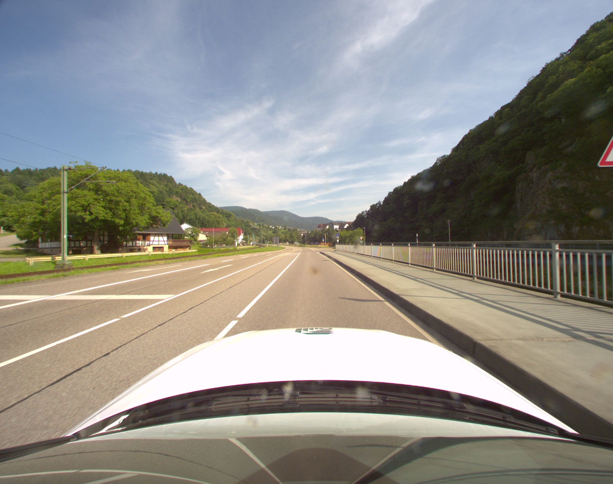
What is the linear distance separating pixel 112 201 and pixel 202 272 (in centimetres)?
2956

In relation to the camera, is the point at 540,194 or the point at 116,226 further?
the point at 540,194

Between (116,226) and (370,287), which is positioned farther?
(116,226)

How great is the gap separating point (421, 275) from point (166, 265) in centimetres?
1670

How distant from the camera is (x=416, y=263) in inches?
447

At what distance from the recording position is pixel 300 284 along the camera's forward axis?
8.30m

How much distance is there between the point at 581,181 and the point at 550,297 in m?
71.8

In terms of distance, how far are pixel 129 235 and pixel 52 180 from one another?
10.4 m

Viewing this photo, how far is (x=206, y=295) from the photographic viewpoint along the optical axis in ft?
22.0

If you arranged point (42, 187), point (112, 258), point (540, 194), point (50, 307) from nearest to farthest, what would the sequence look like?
point (50, 307) < point (112, 258) < point (42, 187) < point (540, 194)

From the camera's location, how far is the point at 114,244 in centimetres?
3869

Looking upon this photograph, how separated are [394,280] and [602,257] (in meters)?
35.0

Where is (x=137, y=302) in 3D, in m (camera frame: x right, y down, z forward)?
(-4.50, 1.60, 5.97)

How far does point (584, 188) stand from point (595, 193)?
7.91ft

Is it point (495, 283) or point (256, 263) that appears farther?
point (256, 263)

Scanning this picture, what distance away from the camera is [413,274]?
893 centimetres

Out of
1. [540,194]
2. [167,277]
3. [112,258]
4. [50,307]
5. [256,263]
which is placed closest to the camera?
[50,307]

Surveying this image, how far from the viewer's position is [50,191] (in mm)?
29204

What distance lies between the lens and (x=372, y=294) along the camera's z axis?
6.66m

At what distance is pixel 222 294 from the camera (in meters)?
6.90

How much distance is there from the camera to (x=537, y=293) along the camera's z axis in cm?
521

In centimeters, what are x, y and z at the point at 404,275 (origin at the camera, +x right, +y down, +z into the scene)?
(351, 130, 863)

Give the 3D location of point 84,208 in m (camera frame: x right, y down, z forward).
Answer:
(-28.65, -4.05, 29.03)
